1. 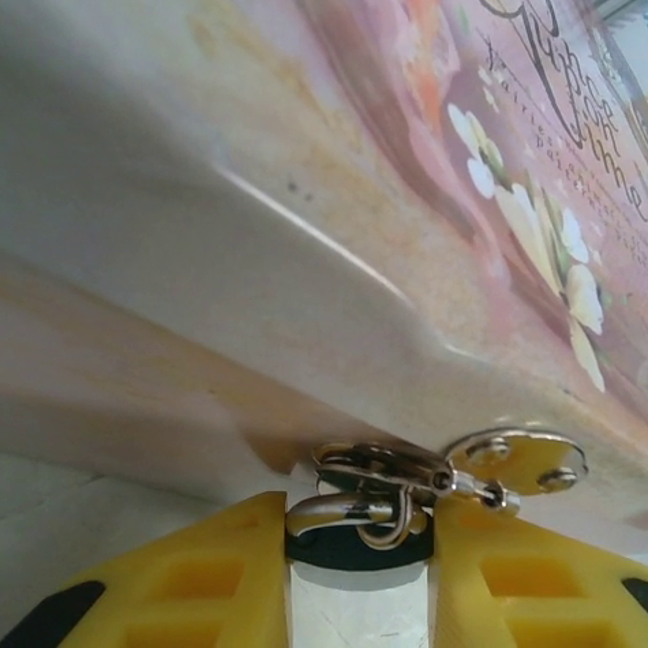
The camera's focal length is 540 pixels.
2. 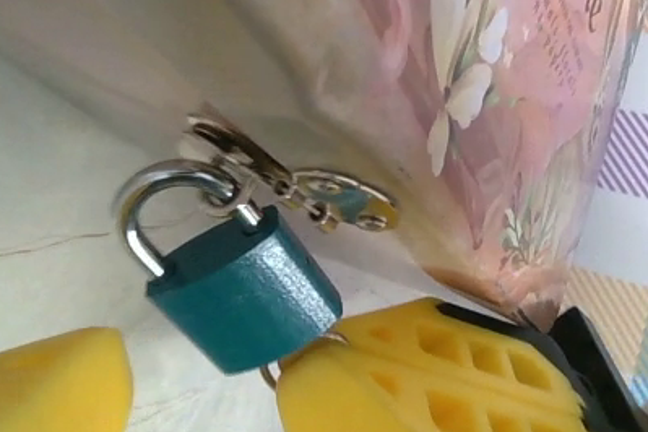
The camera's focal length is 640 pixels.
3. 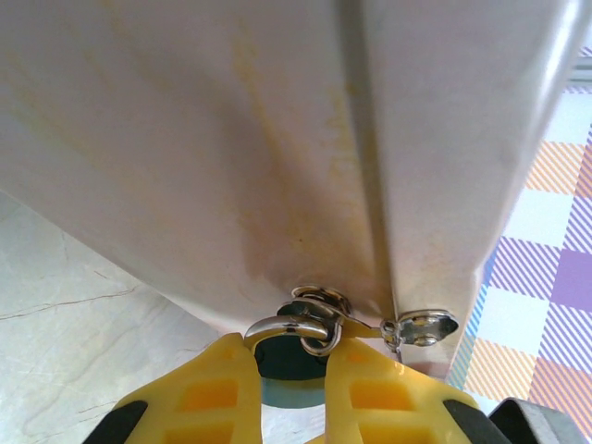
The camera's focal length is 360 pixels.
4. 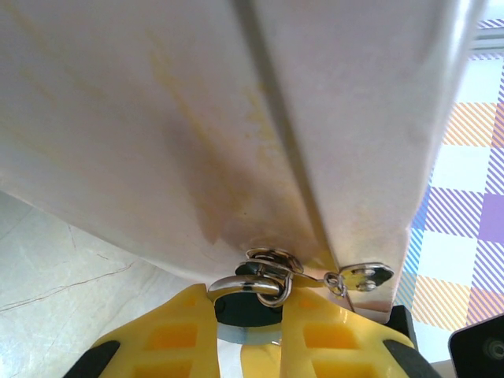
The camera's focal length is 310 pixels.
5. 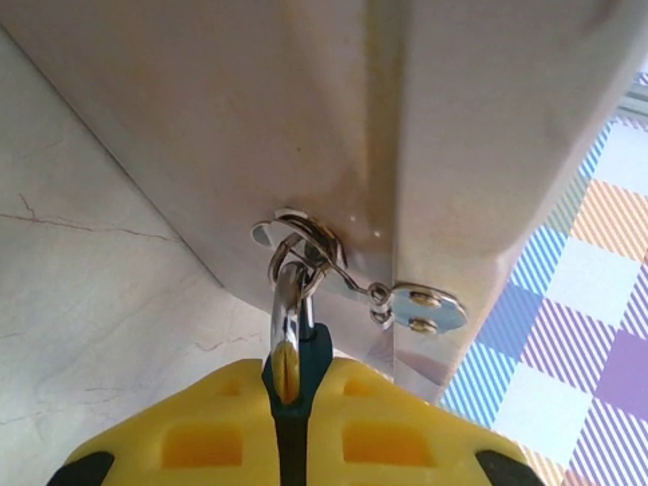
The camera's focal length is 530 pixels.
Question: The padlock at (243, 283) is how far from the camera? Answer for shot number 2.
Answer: 10.1 cm

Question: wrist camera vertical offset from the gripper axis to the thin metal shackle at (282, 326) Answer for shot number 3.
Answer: 1.9 cm up

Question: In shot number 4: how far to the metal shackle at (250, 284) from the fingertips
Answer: 2.2 cm

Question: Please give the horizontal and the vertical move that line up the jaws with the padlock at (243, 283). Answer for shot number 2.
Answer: 2.6 cm to the left; 0.5 cm up

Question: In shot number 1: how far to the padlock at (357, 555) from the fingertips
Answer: 1.0 cm

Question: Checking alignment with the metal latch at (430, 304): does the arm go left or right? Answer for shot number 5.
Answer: right

